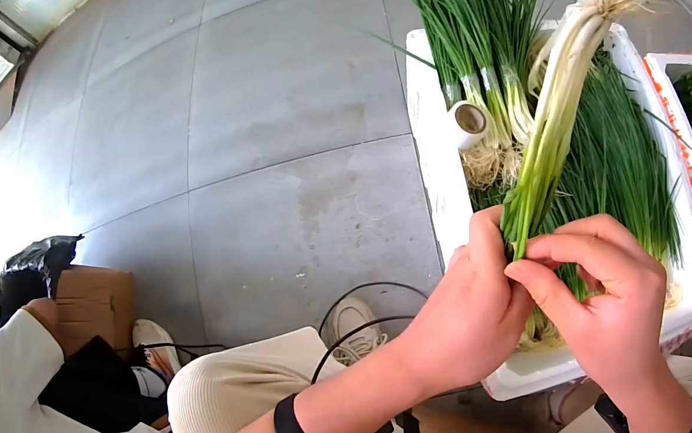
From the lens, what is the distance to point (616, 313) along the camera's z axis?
0.15 m

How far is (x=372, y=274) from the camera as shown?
773 mm

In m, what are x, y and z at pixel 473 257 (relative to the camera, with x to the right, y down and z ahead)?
(0.084, 0.027, 0.229)

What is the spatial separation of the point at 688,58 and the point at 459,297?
2.468 feet

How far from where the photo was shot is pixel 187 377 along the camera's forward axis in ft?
1.10

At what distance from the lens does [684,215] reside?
40.8cm

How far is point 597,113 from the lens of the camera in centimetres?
48.6

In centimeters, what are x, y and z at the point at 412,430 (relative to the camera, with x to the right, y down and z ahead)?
(8.1, 30.1, 44.3)

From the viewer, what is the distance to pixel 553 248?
0.611 feet

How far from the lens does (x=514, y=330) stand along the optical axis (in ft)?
0.67

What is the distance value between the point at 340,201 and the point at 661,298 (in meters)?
0.70

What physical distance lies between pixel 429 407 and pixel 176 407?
510mm

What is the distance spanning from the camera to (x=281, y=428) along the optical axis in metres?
0.24

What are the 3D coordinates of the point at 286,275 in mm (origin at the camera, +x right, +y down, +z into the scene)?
(-138, 130, 817)

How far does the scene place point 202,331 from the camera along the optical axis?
819 millimetres

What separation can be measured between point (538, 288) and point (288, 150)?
749 millimetres
